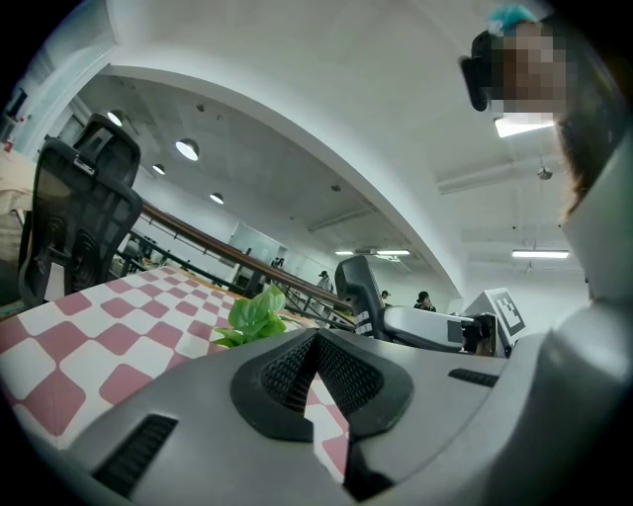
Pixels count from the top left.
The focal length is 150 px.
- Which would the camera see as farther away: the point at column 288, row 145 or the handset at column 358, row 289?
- Ranking the point at column 288, row 145 and the handset at column 358, row 289 by depth, the farther comes out as the point at column 288, row 145.
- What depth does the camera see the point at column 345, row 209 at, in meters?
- The distance between the lens and the point at column 345, row 209 is 3.82 metres.
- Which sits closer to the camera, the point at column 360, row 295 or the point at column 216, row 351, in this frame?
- Checking the point at column 360, row 295 against the point at column 216, row 351, the one with less depth is the point at column 360, row 295.
